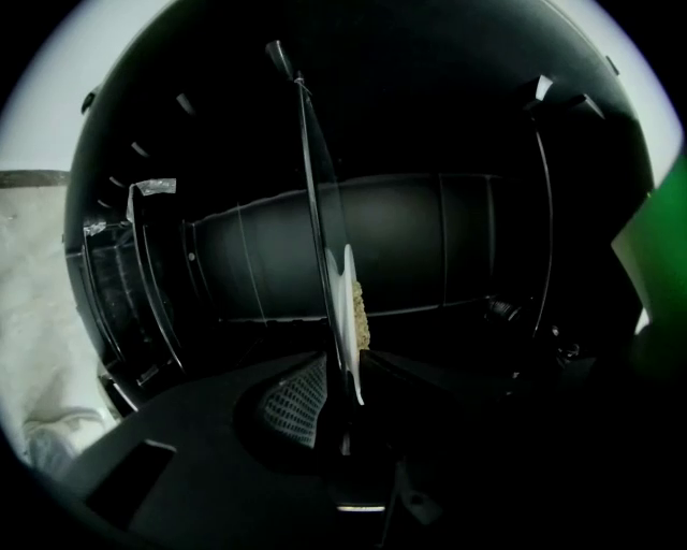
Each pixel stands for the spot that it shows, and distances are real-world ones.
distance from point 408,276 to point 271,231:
12 inches
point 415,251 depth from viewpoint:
12 inches
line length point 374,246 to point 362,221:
2 inches
